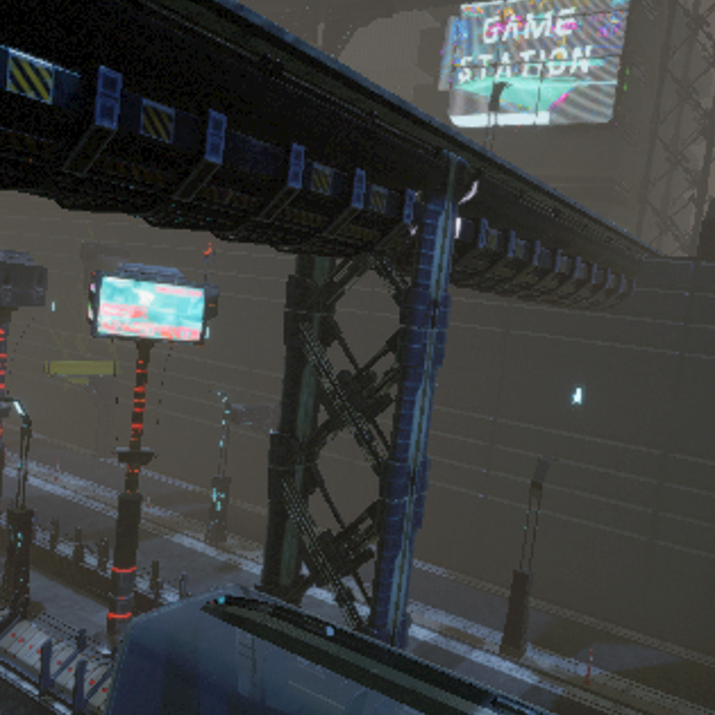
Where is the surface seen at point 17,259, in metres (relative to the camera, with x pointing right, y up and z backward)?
(-9.70, 2.76, -21.81)

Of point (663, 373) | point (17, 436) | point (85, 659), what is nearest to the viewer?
point (85, 659)

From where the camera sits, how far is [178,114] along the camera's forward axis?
7.86 m

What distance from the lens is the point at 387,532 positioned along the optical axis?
490 inches

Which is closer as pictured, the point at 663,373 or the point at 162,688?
the point at 162,688

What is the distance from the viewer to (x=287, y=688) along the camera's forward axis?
10680 millimetres

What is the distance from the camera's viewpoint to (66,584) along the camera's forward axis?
22.2 metres

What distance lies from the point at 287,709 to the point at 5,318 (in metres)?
16.1

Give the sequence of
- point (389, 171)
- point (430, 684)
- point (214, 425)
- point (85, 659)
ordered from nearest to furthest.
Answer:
point (430, 684) < point (389, 171) < point (85, 659) < point (214, 425)

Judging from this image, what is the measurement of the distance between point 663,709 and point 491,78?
99.6ft

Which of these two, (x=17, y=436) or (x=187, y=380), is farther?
(x=17, y=436)

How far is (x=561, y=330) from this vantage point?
24.2m

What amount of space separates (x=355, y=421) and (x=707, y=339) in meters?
13.7

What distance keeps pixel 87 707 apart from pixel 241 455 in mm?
17737

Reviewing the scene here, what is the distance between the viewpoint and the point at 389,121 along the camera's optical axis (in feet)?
36.4

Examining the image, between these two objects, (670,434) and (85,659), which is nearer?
(85,659)

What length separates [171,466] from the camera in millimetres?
35856

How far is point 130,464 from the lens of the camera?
60.6 ft

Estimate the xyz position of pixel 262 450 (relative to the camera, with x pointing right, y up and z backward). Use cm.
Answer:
(-406, -413, -3212)

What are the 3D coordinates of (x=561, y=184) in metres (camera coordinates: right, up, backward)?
(10.51, 8.74, -36.59)

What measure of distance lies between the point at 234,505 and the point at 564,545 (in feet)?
48.2

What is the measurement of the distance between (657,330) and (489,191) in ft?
38.6

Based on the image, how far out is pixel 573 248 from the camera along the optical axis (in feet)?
58.0
